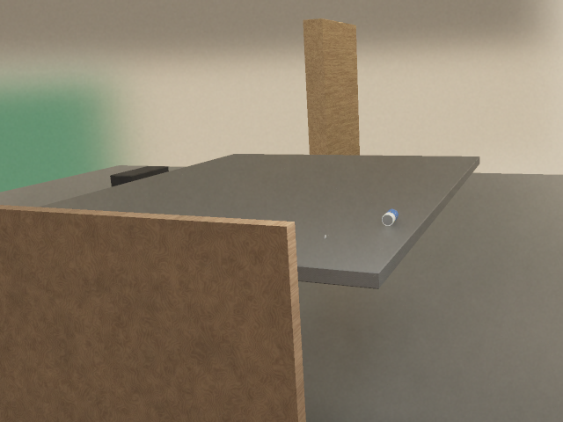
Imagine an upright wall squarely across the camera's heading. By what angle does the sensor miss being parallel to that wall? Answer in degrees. 13 degrees.
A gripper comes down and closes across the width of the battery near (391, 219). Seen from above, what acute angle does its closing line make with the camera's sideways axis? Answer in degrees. 24 degrees.
